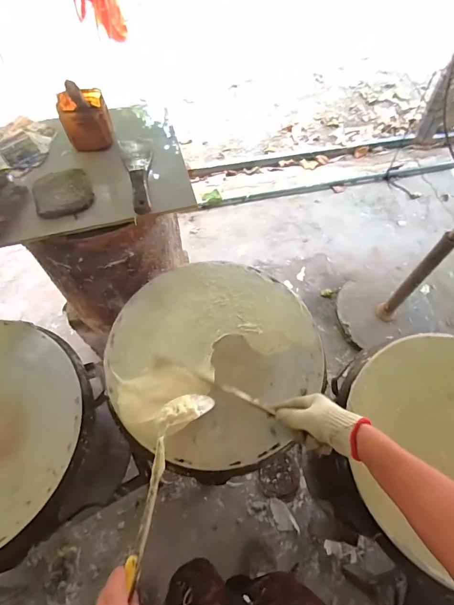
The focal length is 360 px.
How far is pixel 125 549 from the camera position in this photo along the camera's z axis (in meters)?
1.19

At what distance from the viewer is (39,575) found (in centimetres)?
112.0

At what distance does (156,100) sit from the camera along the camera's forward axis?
2430 millimetres

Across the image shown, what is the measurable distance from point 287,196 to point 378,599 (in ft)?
5.78

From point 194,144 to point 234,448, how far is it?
216.2cm

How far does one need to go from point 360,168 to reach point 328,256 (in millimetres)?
710

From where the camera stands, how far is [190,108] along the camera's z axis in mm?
2439

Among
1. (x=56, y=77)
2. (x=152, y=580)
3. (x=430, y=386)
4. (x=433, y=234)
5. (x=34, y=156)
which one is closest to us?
(x=430, y=386)

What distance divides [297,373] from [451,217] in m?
1.72

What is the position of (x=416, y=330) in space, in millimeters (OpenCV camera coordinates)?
(833, 125, 1558)

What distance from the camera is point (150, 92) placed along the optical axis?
243.6 cm

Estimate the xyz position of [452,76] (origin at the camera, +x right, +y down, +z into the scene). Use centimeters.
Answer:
(126.0, -126.3, 198.7)

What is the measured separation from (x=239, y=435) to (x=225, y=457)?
0.135 feet

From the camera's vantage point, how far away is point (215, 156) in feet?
7.44

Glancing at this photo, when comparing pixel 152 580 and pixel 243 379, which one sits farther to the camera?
pixel 152 580

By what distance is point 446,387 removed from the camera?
0.62 m

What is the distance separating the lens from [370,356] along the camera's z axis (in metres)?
0.67

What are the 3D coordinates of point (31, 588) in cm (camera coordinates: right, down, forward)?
(-60.8, 88.8, 110.4)

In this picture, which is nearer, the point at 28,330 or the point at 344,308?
the point at 28,330

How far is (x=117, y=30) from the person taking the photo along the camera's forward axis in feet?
4.80

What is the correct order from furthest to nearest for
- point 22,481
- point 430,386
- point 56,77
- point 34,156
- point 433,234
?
point 56,77 → point 433,234 → point 34,156 → point 430,386 → point 22,481

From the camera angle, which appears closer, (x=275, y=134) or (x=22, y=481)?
(x=22, y=481)

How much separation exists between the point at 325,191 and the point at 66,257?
162.6cm
